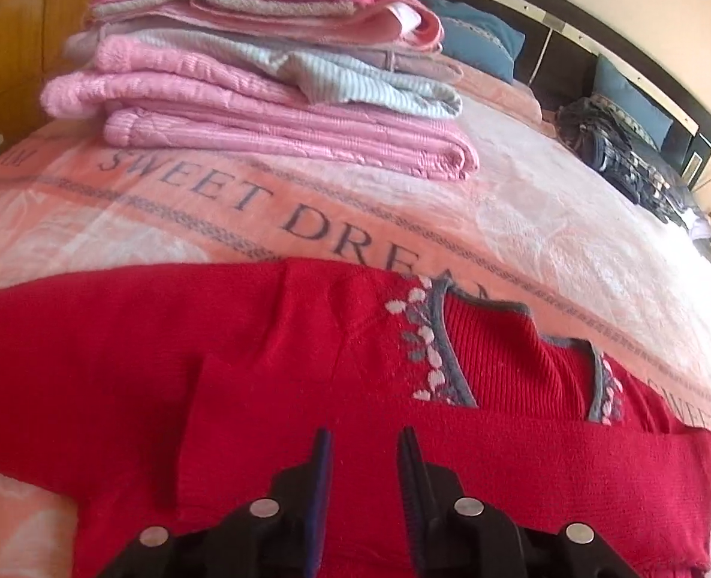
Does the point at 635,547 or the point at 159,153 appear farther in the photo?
the point at 159,153

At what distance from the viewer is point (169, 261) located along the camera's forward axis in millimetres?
220

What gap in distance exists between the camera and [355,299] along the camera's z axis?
0.237 meters

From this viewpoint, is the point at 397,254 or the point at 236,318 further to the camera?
the point at 397,254

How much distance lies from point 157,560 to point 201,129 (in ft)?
1.163

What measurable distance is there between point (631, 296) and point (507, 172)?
0.268m

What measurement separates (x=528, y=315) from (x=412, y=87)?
0.253 metres

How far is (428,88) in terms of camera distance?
33.8cm

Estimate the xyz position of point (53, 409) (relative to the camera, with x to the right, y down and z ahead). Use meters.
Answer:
(-0.150, 0.052, 0.128)

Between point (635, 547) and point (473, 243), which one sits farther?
point (473, 243)

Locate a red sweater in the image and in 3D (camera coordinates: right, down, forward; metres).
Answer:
[304, 367], at (-0.028, 0.041, 0.193)

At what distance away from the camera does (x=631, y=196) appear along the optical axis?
34.75 inches

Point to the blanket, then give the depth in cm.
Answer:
[574,246], 42.6 cm

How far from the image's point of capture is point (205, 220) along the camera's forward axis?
257 millimetres

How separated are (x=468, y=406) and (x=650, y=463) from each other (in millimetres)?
171

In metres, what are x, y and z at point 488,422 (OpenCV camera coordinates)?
(0.078, 0.076, 0.194)

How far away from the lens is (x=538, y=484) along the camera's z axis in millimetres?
167

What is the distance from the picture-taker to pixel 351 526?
0.137 meters

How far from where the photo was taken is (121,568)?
0.152 feet
